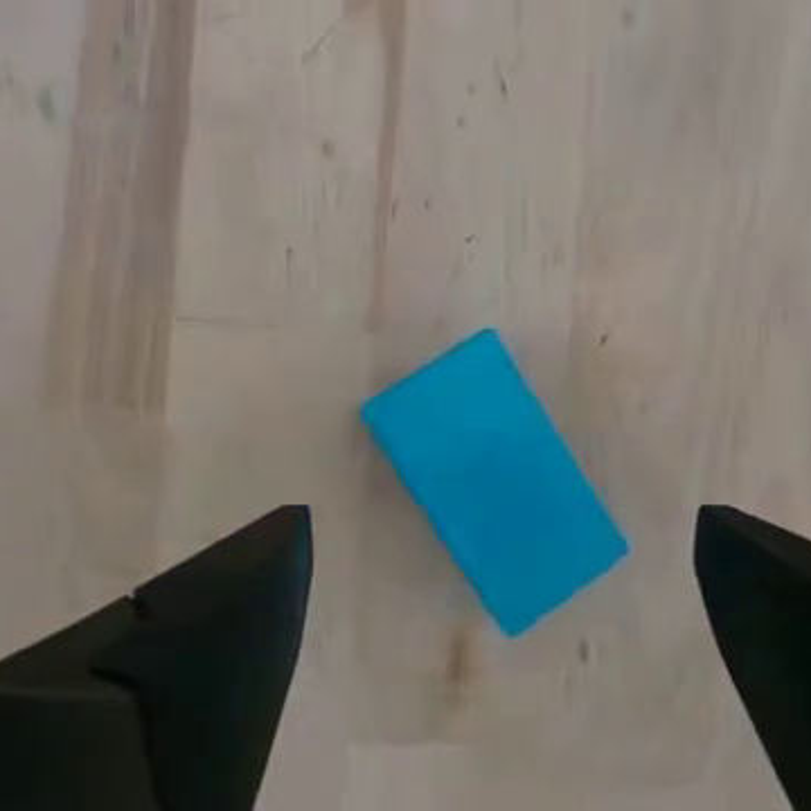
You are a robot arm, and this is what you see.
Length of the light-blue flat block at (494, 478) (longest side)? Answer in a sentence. Judging from the image, the light-blue flat block at (494, 478) is about 62 millimeters long.
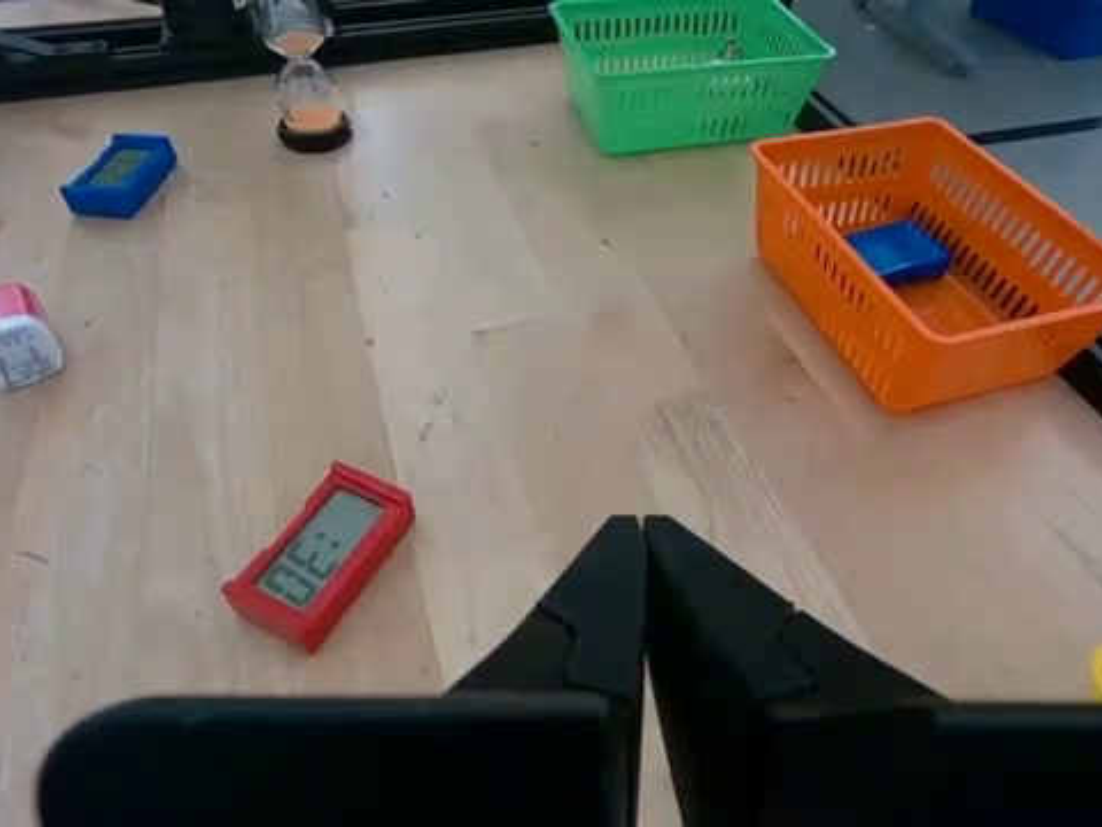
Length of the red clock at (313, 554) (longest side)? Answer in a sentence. Judging from the image, the red clock at (313, 554) is about 63 millimeters long.
